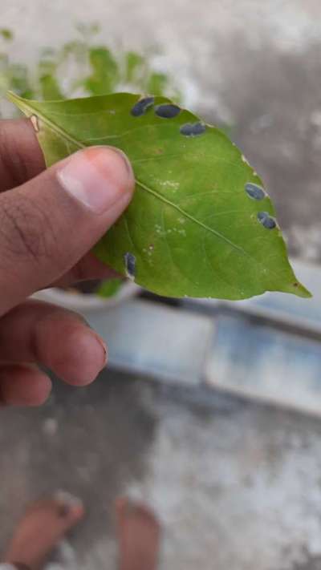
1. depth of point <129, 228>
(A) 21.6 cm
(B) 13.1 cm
(A) 21.6 cm
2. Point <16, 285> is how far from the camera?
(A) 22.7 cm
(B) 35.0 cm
(A) 22.7 cm
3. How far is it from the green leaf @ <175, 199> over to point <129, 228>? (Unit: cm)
1.5 cm
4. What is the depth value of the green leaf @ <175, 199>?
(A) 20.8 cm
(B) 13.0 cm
(A) 20.8 cm
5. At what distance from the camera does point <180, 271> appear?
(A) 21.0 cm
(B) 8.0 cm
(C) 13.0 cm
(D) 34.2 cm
(A) 21.0 cm
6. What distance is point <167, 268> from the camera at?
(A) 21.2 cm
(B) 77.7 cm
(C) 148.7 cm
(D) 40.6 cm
(A) 21.2 cm
